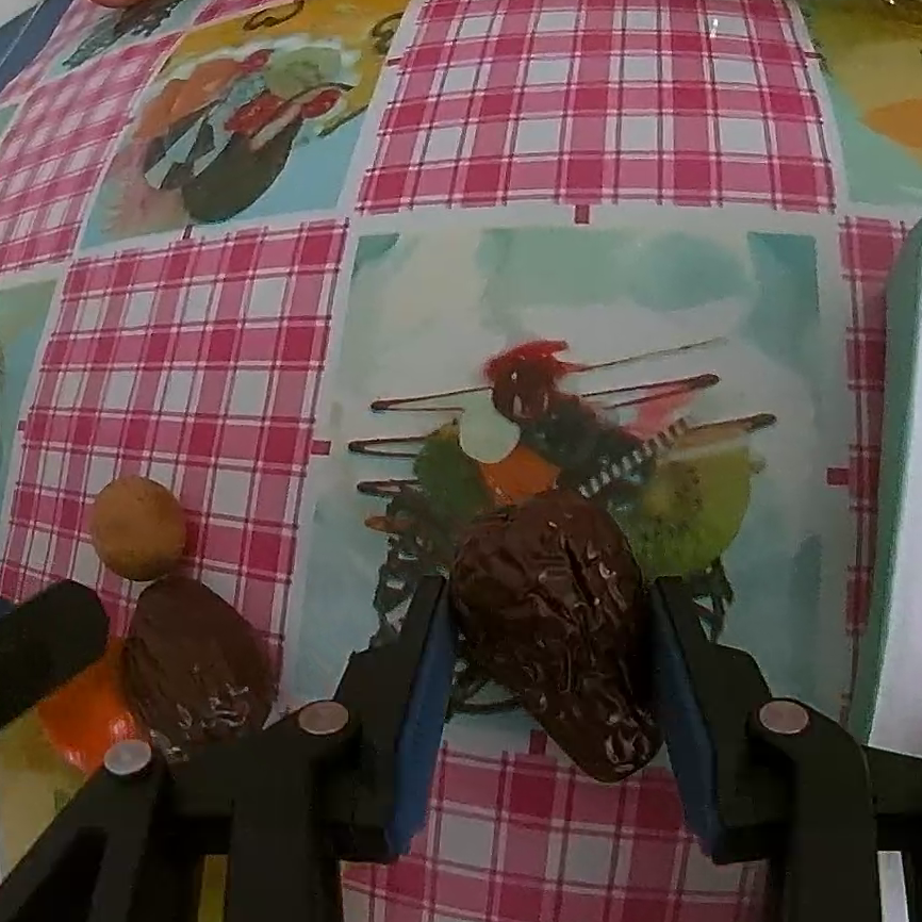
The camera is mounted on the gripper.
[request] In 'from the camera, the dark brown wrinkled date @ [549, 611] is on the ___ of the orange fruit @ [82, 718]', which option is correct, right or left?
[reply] right
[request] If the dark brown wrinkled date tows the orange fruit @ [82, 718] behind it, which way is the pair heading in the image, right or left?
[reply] right
